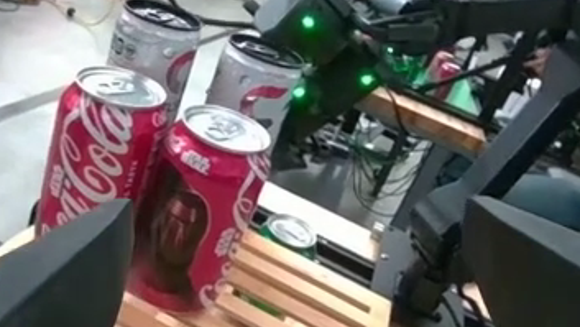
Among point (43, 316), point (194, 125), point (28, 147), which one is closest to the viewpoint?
point (43, 316)

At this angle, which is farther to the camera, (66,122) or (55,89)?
(55,89)

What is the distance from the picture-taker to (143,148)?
0.309m

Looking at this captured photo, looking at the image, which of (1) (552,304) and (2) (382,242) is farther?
(2) (382,242)

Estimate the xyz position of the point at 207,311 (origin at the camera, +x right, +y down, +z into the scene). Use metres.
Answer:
(-0.055, 0.098, 0.357)

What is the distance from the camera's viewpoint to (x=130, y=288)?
338mm

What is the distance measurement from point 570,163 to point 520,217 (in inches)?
72.89

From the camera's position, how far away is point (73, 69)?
9.877 ft

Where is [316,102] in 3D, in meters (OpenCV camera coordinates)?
(0.025, -0.059, 0.512)

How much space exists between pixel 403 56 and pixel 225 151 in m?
0.270

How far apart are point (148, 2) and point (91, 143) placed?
0.126 meters

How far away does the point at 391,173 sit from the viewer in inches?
115.27

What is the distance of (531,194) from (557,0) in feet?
4.214

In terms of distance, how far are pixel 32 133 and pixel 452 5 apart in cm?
222.4

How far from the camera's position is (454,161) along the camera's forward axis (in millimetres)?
1726

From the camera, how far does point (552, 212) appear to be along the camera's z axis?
1632 millimetres

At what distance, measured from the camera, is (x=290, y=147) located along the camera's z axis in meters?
0.570

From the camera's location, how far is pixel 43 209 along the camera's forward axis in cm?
32.6

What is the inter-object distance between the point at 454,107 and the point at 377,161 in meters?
1.138

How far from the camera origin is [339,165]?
2960 mm

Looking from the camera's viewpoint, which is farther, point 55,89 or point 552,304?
point 55,89

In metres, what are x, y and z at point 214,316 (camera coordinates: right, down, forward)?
(-0.050, 0.100, 0.352)

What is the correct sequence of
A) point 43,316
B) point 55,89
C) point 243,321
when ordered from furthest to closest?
1. point 55,89
2. point 243,321
3. point 43,316
